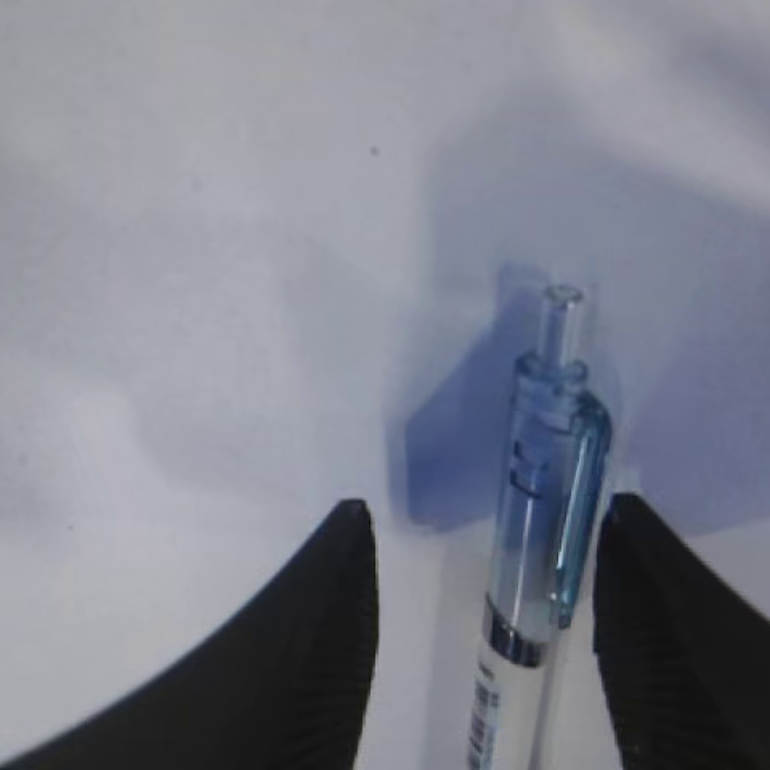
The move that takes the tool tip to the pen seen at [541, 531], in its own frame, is 1.0 cm right, 0.2 cm down and 0.1 cm back.
